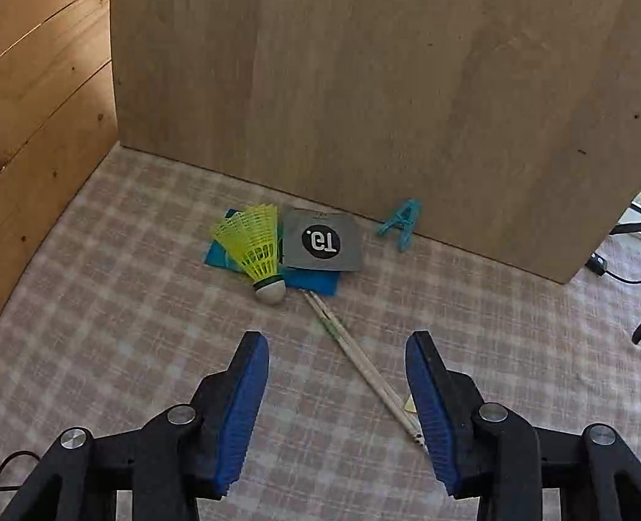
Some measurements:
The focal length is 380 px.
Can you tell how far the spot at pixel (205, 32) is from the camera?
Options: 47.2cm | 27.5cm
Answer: 27.5cm
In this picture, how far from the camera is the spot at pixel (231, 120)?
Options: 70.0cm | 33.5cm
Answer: 33.5cm
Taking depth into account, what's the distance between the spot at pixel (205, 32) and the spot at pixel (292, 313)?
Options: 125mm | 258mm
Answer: 258mm
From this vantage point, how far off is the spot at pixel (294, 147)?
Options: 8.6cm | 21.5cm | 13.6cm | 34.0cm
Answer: 34.0cm
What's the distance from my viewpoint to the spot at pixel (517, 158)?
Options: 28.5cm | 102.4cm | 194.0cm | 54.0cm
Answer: 28.5cm
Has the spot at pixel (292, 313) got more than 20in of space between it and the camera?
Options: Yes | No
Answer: No
